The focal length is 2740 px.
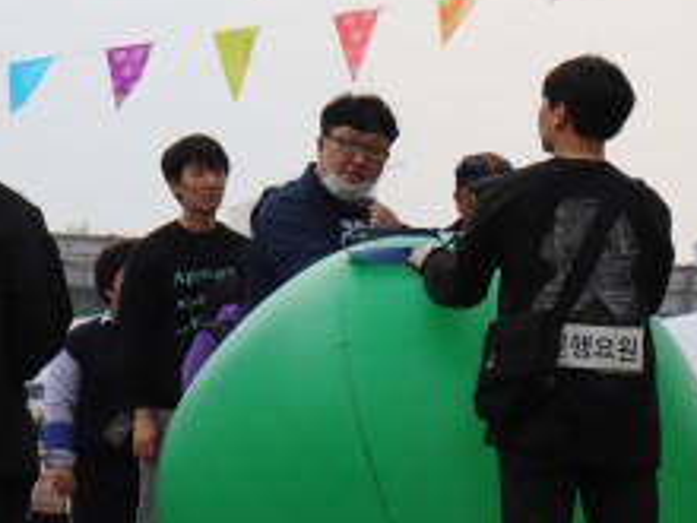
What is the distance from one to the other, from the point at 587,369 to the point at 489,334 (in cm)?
27

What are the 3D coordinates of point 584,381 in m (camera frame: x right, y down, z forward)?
(0.61, 0.31, 7.04)

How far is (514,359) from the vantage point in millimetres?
6998

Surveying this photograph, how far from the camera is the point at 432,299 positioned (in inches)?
291

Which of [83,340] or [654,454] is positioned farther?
[83,340]

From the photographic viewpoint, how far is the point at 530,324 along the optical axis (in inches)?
276

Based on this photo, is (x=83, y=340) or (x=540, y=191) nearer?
(x=540, y=191)

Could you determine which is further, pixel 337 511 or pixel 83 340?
pixel 83 340

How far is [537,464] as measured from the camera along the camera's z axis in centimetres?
700

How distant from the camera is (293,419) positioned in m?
7.33

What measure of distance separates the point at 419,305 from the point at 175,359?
2.42 meters

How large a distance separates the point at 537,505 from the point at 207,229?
128 inches

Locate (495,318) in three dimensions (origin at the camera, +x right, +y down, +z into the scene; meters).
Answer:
(0.39, 0.15, 7.25)

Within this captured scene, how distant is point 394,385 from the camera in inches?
287

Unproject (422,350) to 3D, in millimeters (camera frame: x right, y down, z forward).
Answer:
(200, 238, 7358)

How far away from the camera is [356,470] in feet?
23.6

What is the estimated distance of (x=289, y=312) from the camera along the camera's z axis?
7.60 meters

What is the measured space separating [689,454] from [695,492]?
11 centimetres

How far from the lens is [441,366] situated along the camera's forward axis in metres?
7.33

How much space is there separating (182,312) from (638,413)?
9.85 feet

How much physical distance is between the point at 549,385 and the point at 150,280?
3084mm
